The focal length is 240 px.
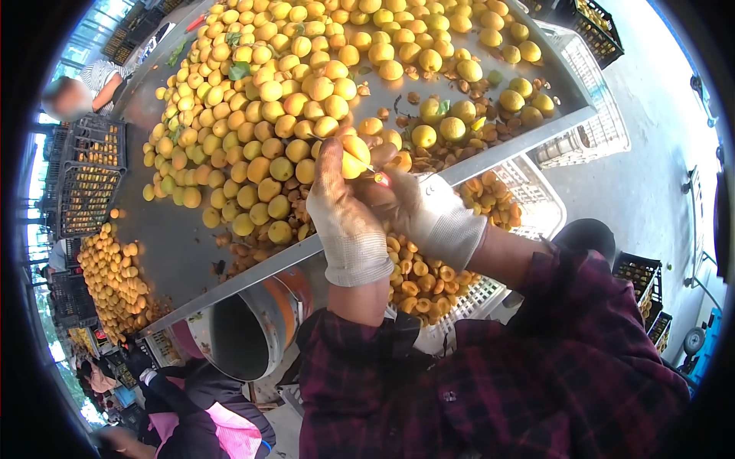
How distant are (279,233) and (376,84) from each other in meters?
0.315

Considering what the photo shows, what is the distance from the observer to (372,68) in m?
0.375

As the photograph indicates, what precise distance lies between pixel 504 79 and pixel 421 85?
0.170 m

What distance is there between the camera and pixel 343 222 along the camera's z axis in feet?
0.658

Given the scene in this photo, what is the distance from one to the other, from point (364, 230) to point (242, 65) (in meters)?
0.447

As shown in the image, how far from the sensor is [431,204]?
0.226 m

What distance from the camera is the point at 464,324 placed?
42.9 centimetres

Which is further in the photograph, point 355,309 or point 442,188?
point 442,188

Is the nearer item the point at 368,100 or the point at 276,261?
the point at 276,261

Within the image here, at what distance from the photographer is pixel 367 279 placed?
8.16 inches

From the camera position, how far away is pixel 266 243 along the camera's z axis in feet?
1.253

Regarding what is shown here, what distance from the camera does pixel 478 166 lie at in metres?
0.303

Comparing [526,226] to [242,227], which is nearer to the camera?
[242,227]

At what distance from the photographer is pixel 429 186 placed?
0.750 feet

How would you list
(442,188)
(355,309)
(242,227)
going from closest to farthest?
(355,309) < (442,188) < (242,227)

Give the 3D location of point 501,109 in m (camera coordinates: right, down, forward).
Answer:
(0.227, -0.210, 0.340)

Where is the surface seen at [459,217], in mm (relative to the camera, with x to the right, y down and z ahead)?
(87, -9, 233)

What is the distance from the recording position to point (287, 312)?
0.568m

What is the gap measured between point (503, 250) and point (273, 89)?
1.417 feet

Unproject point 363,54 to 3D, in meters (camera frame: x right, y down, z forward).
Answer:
(-0.023, -0.336, 0.371)

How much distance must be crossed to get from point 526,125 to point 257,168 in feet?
1.556

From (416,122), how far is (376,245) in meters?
0.238

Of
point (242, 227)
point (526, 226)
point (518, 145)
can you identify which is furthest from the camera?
point (526, 226)
